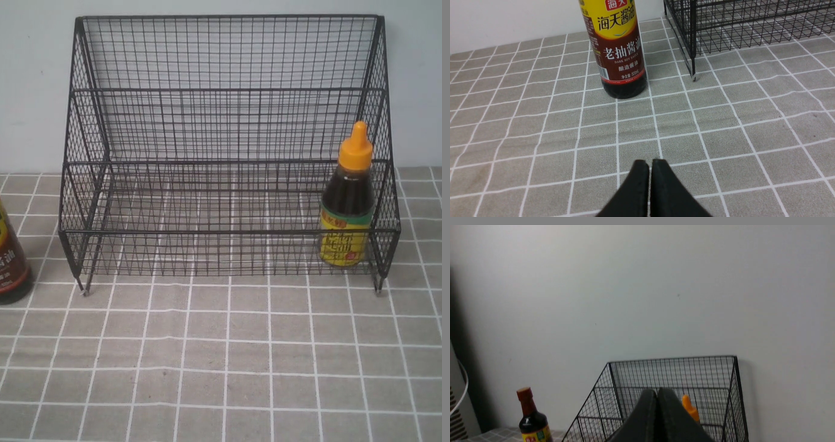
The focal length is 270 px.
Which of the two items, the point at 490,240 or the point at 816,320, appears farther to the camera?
the point at 490,240

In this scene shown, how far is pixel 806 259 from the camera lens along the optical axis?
0.475 m

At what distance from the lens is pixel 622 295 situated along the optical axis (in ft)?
2.143

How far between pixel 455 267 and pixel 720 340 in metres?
0.882

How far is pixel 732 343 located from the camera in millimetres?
566

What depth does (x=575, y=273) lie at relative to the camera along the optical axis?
2.294 feet

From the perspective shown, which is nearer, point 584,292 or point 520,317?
point 584,292

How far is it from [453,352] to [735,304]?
94.3 cm

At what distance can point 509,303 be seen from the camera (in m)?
0.834

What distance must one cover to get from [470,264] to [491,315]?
0.172 meters

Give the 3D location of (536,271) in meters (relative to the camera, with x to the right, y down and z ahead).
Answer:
(-0.292, -0.178, 0.755)

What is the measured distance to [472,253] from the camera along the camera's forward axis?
85.3cm

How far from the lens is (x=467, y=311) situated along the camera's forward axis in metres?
0.933

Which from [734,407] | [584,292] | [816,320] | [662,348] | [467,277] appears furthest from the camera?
[467,277]

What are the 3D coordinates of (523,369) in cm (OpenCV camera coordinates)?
(-38.4, 10.8, 88.1)

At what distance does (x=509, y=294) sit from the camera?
32.44 inches

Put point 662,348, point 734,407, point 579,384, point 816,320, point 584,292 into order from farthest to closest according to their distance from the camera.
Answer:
point 579,384, point 584,292, point 662,348, point 734,407, point 816,320

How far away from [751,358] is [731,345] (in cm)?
4.6

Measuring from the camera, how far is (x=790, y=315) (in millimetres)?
507

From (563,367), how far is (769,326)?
561mm

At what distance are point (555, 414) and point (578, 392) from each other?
138 millimetres

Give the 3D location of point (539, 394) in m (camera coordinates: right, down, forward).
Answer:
(-0.328, 0.184, 0.875)
